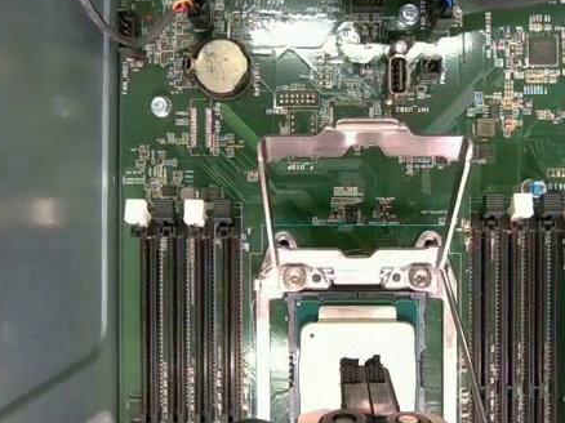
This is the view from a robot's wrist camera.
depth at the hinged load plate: 14 centimeters
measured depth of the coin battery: 19 centimeters
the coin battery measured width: 2 centimeters
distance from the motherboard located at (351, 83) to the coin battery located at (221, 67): 5 centimeters
